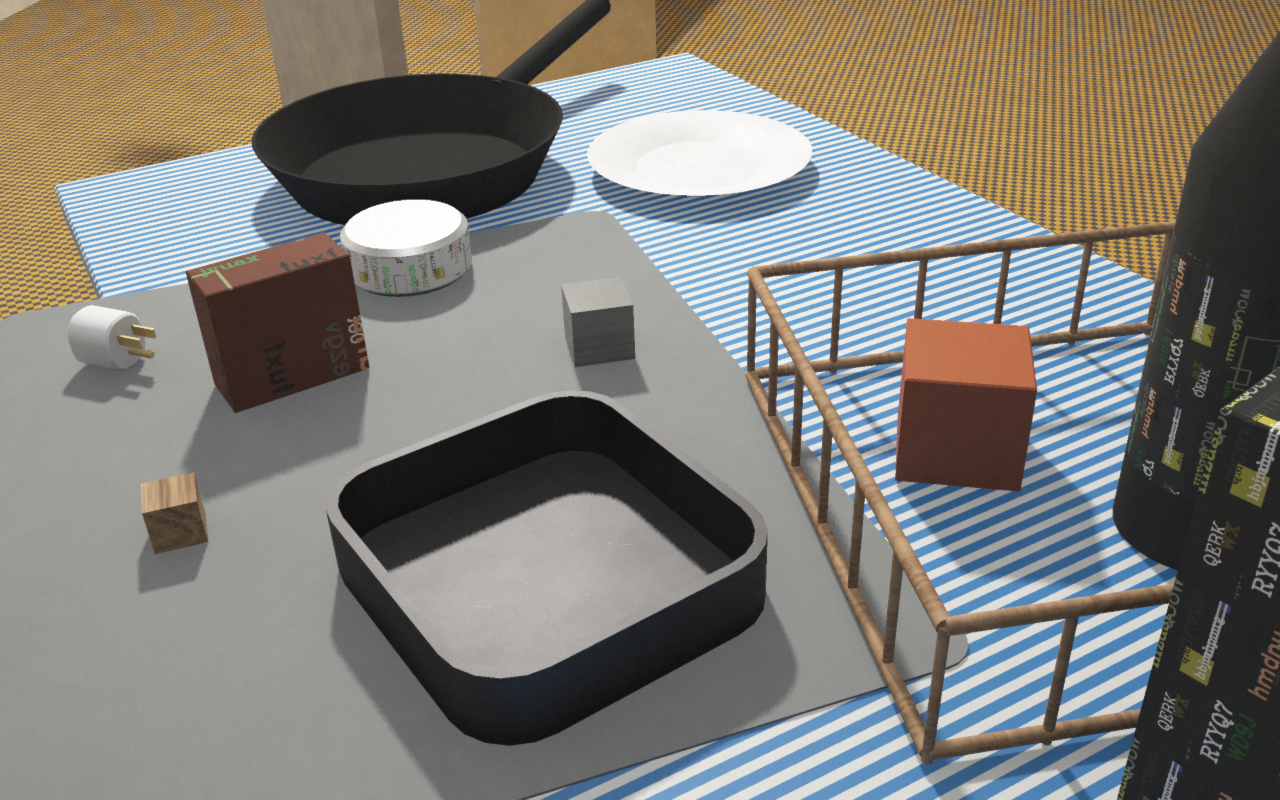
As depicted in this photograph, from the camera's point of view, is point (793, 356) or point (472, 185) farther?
point (472, 185)

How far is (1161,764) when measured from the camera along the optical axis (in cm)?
40.7

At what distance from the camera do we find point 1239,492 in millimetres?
347

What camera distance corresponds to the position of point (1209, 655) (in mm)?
376

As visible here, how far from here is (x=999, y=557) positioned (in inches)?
23.03

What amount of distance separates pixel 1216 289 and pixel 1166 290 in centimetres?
3.1

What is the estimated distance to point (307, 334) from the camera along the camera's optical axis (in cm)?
71.1

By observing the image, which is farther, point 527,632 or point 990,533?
point 990,533

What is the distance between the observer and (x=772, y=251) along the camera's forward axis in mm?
862

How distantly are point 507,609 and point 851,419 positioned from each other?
232 millimetres

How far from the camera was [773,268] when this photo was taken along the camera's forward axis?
0.68 m

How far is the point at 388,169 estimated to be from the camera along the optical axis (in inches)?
39.32

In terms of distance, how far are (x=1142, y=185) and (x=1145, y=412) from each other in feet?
7.01

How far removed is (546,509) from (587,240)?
0.31 metres

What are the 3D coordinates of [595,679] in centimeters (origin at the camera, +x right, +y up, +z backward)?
(-1.8, -11.2, -50.0)

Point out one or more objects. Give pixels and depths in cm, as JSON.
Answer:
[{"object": "can", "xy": [407, 247], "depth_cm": 80.2}, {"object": "cube", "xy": [965, 404], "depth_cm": 60.2}]

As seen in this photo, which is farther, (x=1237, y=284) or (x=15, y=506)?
(x=15, y=506)

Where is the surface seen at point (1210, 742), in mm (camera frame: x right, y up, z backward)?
(178, -107, -388)
